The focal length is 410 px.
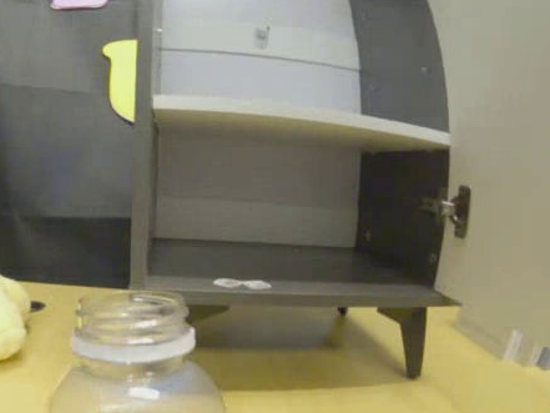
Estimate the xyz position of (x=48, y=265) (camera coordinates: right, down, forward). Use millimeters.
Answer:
(-587, 168, 905)

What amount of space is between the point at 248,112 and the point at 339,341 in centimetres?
42.5

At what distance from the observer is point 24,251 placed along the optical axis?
2.911ft

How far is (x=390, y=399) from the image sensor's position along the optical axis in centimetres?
42.9

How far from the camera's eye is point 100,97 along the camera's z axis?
963 millimetres

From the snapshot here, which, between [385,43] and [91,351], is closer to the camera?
[91,351]

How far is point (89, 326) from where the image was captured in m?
0.10

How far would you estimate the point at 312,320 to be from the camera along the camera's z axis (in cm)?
69.6

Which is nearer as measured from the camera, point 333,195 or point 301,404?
point 301,404

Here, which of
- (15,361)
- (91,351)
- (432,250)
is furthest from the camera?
(432,250)

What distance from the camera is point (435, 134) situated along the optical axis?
0.45 metres

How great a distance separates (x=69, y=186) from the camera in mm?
917

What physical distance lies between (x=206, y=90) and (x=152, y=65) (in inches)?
11.74

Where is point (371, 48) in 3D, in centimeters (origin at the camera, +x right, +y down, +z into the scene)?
(20.1, -32.6, 67.4)

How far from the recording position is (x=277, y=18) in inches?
27.48

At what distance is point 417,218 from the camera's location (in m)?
0.54

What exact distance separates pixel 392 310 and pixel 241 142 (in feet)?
1.22

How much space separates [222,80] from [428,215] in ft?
1.38

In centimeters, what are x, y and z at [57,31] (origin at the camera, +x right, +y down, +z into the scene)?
(-59.3, -64.3, 99.1)

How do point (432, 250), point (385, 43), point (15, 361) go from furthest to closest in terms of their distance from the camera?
point (385, 43), point (432, 250), point (15, 361)

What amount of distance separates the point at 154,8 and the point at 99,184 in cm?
68.7

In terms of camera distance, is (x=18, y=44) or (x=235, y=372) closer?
(x=235, y=372)

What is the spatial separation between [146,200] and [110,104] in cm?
73.3
